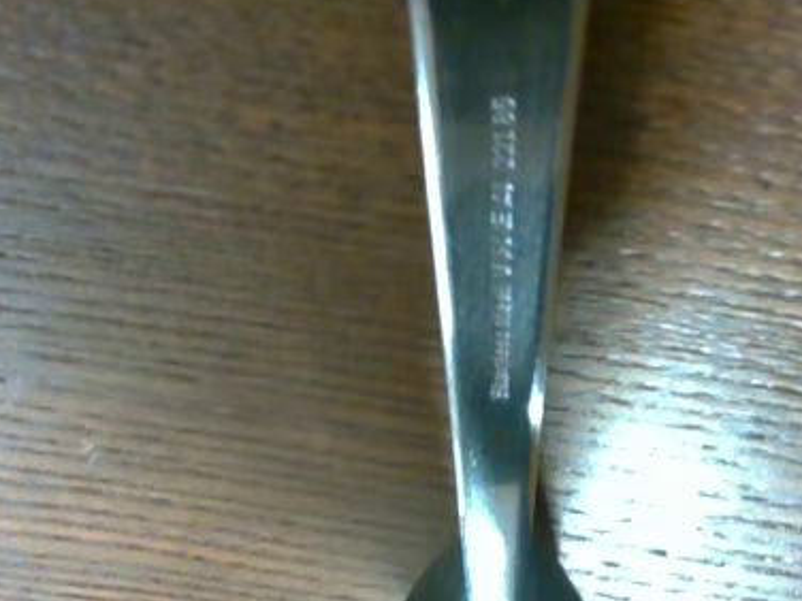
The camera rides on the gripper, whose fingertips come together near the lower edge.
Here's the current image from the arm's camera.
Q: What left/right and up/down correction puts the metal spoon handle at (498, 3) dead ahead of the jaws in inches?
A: Slide 0.0 inches to the right and 2.8 inches up.
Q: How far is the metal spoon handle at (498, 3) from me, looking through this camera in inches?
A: Close to 2.4 inches.
